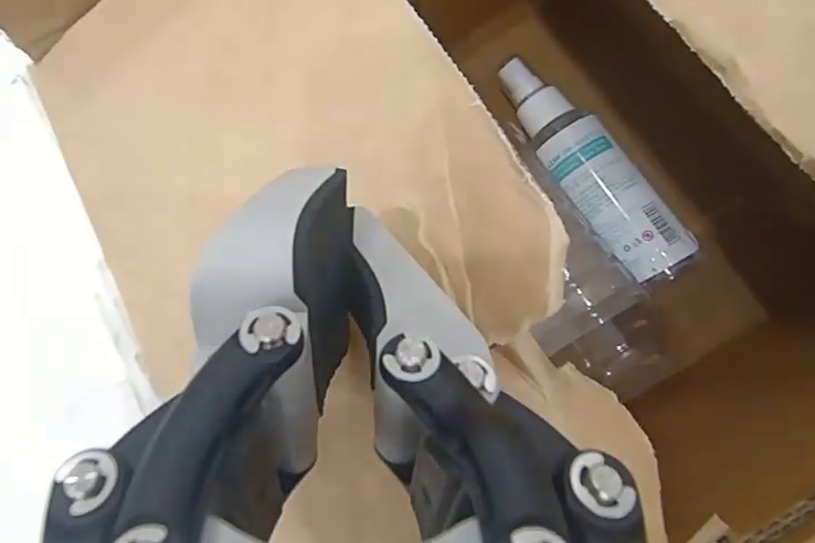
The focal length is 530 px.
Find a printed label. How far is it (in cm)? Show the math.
Position in the image: (597, 176)
Edge pixels: (561, 131), (670, 267)
Size in pixels = √((670 − 561)² + (267 − 131)²) = 174 px
Real size ≈ 8.3 cm
Depth = focal length × real size ÷ size in pixels = 530 × 8.3 ÷ 174 = 25.3 cm
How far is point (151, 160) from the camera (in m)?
0.17
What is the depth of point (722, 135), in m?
0.28
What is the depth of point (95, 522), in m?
0.07
